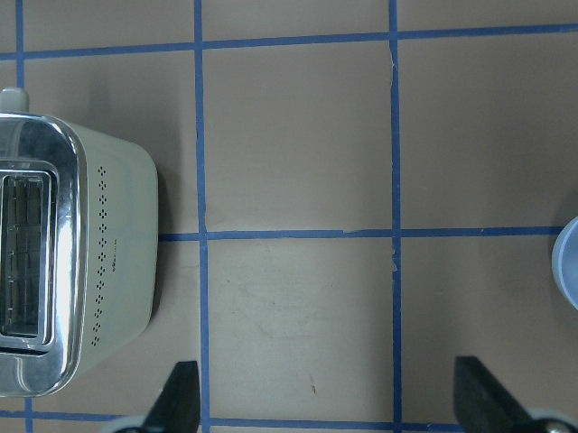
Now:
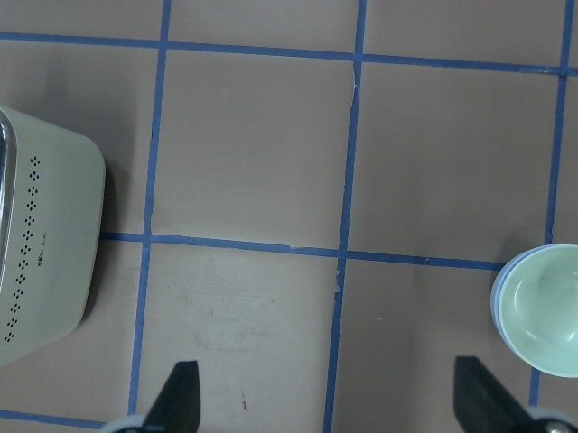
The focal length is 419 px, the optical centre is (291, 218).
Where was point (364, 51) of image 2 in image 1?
[398, 29]
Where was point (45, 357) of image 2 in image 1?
[117, 360]
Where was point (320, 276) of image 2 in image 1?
[376, 257]
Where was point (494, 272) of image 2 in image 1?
[552, 237]
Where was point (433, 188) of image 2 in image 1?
[481, 159]
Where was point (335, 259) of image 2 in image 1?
[390, 239]
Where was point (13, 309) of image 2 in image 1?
[96, 315]
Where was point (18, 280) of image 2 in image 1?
[98, 287]
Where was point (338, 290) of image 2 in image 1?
[395, 269]
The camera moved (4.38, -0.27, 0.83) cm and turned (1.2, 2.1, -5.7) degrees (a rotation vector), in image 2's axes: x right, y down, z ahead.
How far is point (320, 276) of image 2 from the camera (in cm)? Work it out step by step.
Match in image 1: (376, 257)
Lens distortion: small
Corrected for the turn = (376, 257) rotated by (-1.2, -2.1, 5.7) degrees = (356, 273)
Parallax in x = 356 - 320 = 36 px
Pixels from centre = 356 - 291 = 65 px
Depth = (focal length · move right - pixels from centre · move ahead) / parallax = (419 · 4.38 - 65 · 0.83) / 36 = (1835.22 - 53.95) / 36 = 1781.27 / 36 = 49.5 cm
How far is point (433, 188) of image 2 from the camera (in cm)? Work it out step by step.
Match in image 1: (481, 159)
Lens distortion: small
Corrected for the turn = (481, 159) rotated by (-1.2, -2.1, 5.7) degrees = (467, 187)
Parallax in x = 467 - 433 = 34 px
Pixels from centre = 467 - 291 = 176 px
Depth = (focal length · move right - pixels from centre · move ahead) / parallax = (419 · 4.38 - 176 · 0.83) / 34 = (1835.22 - 146.08) / 34 = 1689.14 / 34 = 49.7 cm
